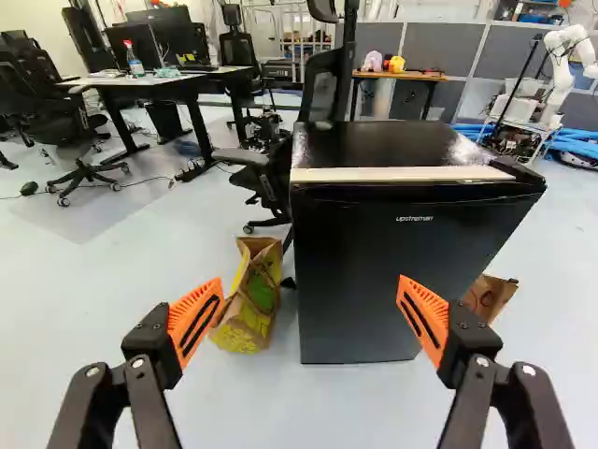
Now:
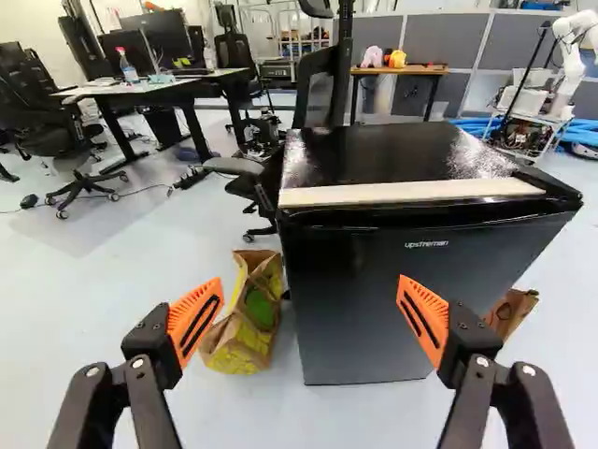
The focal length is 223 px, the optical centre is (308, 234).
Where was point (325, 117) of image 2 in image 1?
[327, 115]
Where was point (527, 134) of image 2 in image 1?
[517, 141]
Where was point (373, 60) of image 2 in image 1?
[373, 64]
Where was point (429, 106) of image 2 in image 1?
[425, 111]
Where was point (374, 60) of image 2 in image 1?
[374, 64]
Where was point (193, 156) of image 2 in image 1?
[195, 150]
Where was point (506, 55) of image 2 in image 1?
[500, 65]
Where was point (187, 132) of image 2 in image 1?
[189, 127]
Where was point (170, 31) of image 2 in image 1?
[177, 27]
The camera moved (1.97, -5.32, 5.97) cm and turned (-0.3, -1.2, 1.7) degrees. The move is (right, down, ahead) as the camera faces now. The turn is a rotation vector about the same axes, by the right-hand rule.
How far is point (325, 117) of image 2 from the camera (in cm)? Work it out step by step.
Same point in image 1: (327, 115)
Lens distortion: small
Corrected for the turn = (327, 115) rotated by (0.3, 1.2, -1.7) degrees = (328, 113)
Parallax in y = 113 - 117 = -4 px, too small to triangulate
Estimated depth ≈ 80.6 cm
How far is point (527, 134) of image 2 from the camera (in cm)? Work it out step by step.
Same point in image 1: (517, 141)
Lens distortion: too large to triangulate
Estimated depth ≈ 200.5 cm
